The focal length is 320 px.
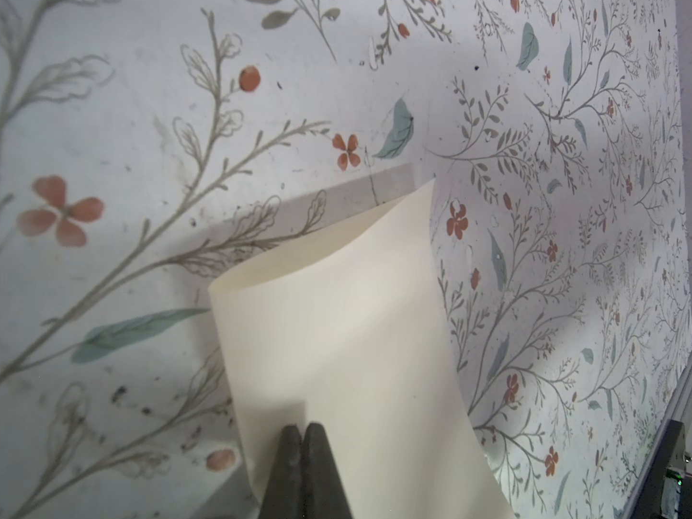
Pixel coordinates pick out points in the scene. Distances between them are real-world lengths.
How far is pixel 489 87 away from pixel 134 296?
0.601 feet

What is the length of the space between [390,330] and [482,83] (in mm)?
127

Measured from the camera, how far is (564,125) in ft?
0.782

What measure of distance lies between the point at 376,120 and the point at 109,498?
5.14 inches

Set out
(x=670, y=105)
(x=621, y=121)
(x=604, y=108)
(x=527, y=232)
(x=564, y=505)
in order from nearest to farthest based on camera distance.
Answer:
(x=527, y=232)
(x=564, y=505)
(x=604, y=108)
(x=621, y=121)
(x=670, y=105)

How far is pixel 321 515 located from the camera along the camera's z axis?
0.209 feet

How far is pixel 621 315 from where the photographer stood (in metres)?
0.319

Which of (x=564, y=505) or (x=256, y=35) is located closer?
(x=256, y=35)

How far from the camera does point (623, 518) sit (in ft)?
1.043

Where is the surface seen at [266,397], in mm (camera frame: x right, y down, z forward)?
(-24, 37, 90)

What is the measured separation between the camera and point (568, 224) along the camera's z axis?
0.243 m

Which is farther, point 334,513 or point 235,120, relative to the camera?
point 235,120

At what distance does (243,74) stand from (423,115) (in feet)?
0.261

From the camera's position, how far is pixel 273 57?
9.4cm

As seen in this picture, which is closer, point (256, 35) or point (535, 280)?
point (256, 35)

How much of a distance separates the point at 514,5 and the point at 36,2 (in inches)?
8.69

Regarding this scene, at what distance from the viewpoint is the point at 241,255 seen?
0.087 m

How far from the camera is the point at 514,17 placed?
192 mm

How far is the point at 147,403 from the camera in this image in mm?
71

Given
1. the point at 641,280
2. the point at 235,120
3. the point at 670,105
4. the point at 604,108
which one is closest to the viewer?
the point at 235,120

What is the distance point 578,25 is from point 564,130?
0.261 ft

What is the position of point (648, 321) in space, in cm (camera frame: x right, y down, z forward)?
(30.8, 6.1, 38.0)

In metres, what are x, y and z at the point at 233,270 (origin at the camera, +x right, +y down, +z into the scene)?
(-0.032, 0.003, 0.085)
